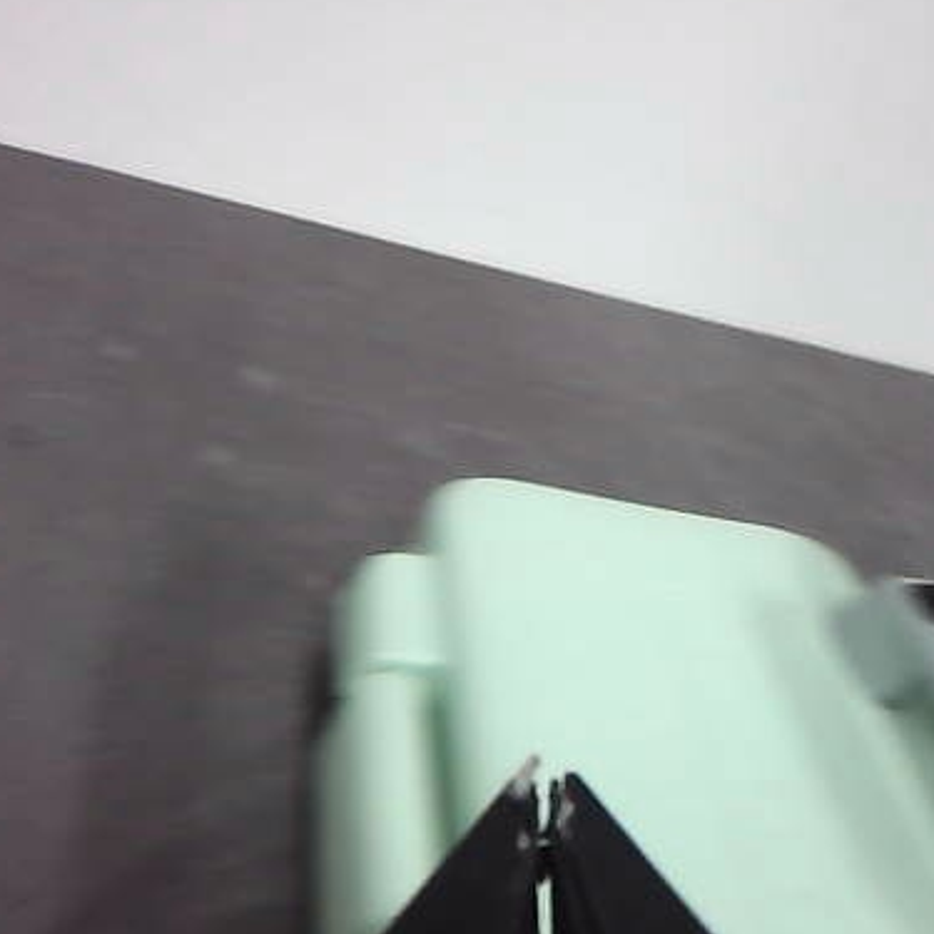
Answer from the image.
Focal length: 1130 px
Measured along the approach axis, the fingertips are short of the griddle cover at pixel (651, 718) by 174 mm.
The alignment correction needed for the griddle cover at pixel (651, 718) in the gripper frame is 29 mm to the right and 86 mm down.
